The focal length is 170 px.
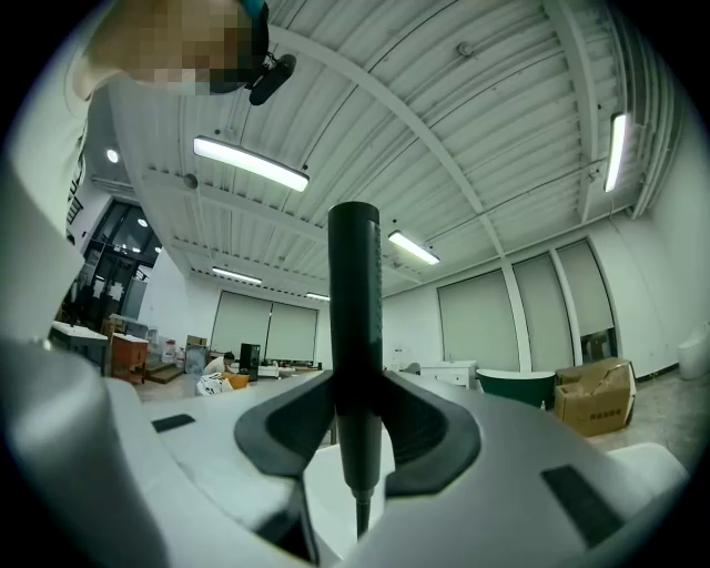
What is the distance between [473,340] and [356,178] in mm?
3579

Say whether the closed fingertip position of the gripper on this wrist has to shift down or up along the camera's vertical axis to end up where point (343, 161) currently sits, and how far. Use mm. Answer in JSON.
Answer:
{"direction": "up", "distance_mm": 1401}

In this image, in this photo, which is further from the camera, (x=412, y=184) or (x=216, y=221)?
(x=216, y=221)

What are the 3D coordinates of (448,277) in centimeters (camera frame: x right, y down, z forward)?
(220.5, -24.0, 379.6)

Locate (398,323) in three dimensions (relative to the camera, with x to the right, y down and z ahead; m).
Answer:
(1.149, 1.013, 4.625)

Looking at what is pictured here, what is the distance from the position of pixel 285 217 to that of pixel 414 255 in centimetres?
248.2

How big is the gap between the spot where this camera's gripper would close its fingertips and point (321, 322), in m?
6.293

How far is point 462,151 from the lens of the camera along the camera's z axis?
4.179 feet

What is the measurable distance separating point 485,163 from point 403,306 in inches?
151.58

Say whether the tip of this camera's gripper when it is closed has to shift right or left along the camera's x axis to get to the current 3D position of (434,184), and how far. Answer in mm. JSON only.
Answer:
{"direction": "right", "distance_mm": 923}

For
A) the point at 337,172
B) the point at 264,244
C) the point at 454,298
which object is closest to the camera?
the point at 337,172

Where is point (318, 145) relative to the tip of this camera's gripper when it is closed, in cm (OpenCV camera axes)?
(-38.4, -146.6, 124.6)

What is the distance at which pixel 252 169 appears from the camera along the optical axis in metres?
1.244

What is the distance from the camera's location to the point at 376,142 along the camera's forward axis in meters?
1.321

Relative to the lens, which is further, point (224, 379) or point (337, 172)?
point (224, 379)

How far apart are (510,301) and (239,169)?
15.550ft

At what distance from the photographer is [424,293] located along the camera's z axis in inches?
166.91

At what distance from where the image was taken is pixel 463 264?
3297 millimetres

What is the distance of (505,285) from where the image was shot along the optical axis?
2.716 metres

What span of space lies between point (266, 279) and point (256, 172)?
12.398ft

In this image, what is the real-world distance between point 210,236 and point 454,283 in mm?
5410

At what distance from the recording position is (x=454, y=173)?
1442mm

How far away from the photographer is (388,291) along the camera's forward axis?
4.884 meters

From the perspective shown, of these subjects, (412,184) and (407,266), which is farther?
(407,266)

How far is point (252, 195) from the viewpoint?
1.888 meters

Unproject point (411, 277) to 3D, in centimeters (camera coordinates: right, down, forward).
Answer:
(122.5, -22.8, 378.8)

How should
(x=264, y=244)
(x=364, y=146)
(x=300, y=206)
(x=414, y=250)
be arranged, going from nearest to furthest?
(x=364, y=146) < (x=300, y=206) < (x=414, y=250) < (x=264, y=244)
